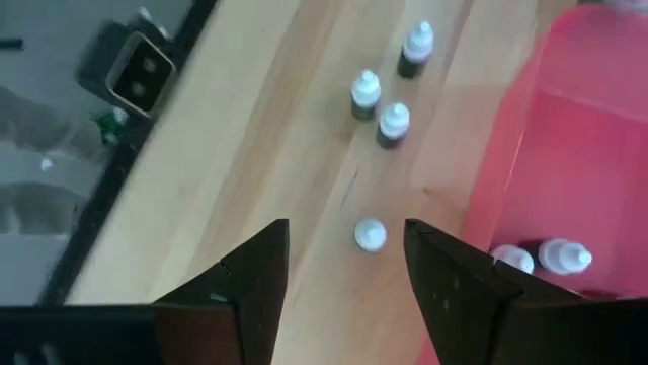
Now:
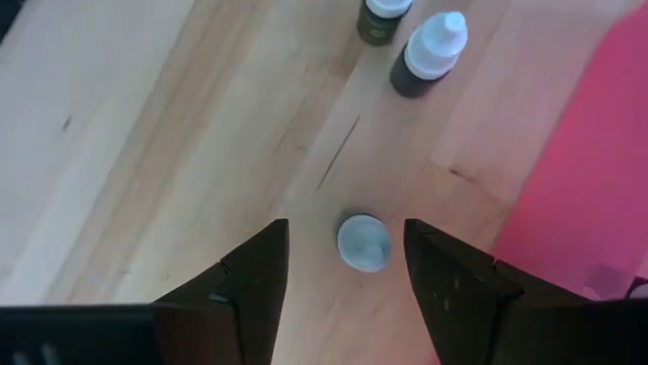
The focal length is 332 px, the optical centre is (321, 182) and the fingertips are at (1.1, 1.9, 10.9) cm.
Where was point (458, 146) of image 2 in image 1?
[426, 174]
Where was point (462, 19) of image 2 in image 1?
[403, 107]
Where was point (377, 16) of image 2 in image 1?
[360, 107]
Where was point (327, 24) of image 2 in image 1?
[333, 113]
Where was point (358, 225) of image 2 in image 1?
[367, 224]
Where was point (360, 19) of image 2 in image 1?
[353, 109]
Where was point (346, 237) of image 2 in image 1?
[360, 232]
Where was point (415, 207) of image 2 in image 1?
[404, 214]
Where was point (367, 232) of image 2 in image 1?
[373, 228]
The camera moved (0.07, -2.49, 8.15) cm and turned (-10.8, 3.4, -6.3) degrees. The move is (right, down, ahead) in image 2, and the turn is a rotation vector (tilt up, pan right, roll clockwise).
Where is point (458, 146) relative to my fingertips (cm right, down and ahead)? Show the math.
Same point in image 1: (426, 174)
Lens distortion: small
Corrected for the turn = (426, 174) rotated by (10.8, -3.4, 6.3) degrees = (410, 122)
Parallax in x = 410 - 458 = -48 px
Pixels from centre = 410 - 321 = 89 px
Depth = (focal length * move right - pixels from centre * move ahead) / parallax = (332 * 0.07 - 89 * 8.15) / (-48) = (23.24 - 725.35) / (-48) = -702.11 / (-48) = 14.6 cm
Right of the camera = (x - centre x) * depth / focal length = (458 - 321) * 14.6 / 332 = 6.0 cm
Down from the camera = (y - centre y) * depth / focal length = (146 - 182) * 14.6 / 332 = -1.6 cm
From the fingertips = (right, down, depth) - fingertips = (6.0, -1.6, 14.6) - (1.1, 1.9, 10.9) = (4.9, -3.5, 3.7) cm
Is that point where the fingertips would close? no
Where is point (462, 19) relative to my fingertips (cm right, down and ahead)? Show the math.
Same point in image 1: (403, 107)
Lens distortion: small
Corrected for the turn = (403, 107) rotated by (10.8, -3.4, 6.3) degrees = (398, 48)
Parallax in x = 398 - 462 = -64 px
Pixels from centre = 398 - 321 = 77 px
Depth = (focal length * move right - pixels from centre * move ahead) / parallax = (332 * 0.07 - 77 * 8.15) / (-64) = (23.24 - 627.55) / (-64) = -604.31 / (-64) = 9.4 cm
Right of the camera = (x - centre x) * depth / focal length = (462 - 321) * 9.4 / 332 = 4.0 cm
Down from the camera = (y - centre y) * depth / focal length = (19 - 182) * 9.4 / 332 = -4.6 cm
From the fingertips = (right, down, depth) - fingertips = (4.0, -4.6, 9.4) - (1.1, 1.9, 10.9) = (2.9, -6.5, -1.5) cm
Is that point where the fingertips would close? no
